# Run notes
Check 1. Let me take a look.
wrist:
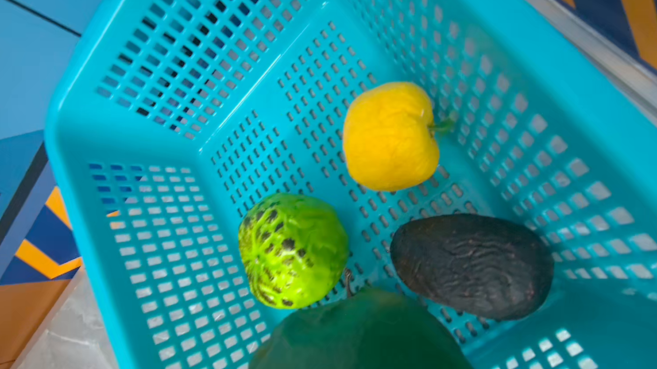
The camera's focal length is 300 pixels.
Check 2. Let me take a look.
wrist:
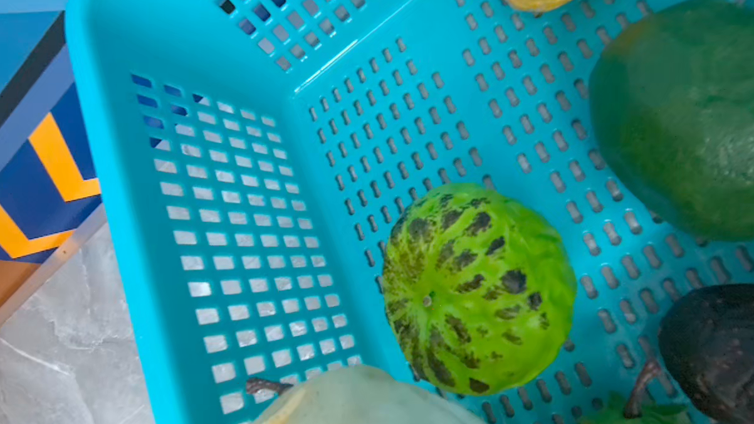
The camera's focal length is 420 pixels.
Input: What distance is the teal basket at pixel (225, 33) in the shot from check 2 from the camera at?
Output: Depth: 21.4 cm.
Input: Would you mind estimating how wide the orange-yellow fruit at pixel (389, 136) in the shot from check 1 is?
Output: Probably around 5.9 cm.
